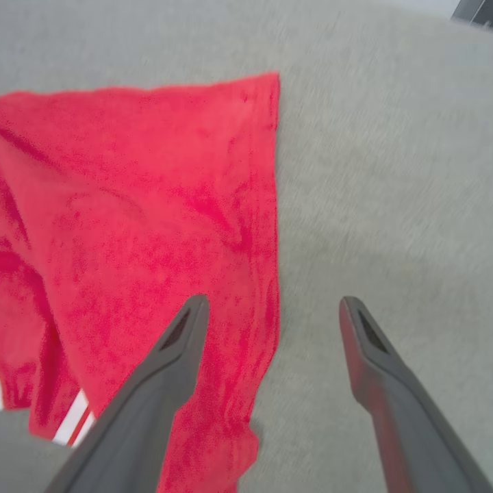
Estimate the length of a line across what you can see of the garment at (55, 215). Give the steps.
Real size ≈ 22.8 cm
Opposite edges: (55, 93), (55, 440)
Apparent size = 440 − 93 = 347 px
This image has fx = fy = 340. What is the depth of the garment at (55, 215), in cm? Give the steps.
Depth = focal length × real size / apparent size = 340 × 22.8 / 347 = 22.3 cm
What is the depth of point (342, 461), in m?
0.208
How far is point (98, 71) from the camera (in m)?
0.251
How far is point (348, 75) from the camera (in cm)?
25.7
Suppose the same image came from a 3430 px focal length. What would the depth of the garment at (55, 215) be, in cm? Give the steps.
Depth = focal length × real size / apparent size = 3430 × 22.8 / 347 = 225.4 cm
